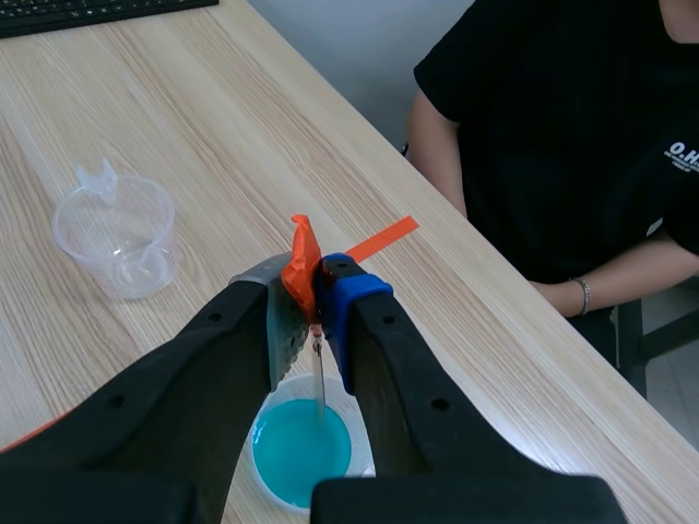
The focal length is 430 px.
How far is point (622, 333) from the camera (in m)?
1.357
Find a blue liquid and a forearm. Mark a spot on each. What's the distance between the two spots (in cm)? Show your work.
Blue liquid: pixel (299, 452), depth ≈ 35.6 cm
Forearm: pixel (433, 141), depth ≈ 70.0 cm
Gap in the image plane ≈ 39.5 cm
Depth gap = 70.0 - 35.6 = 34.4 cm
Distance = sqrt(gap in the image plane^2 + depth gap^2) = sqrt(39.5^2 + 34.4^2) = 52.4 cm
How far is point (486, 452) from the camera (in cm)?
5.8
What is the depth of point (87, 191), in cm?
37.2
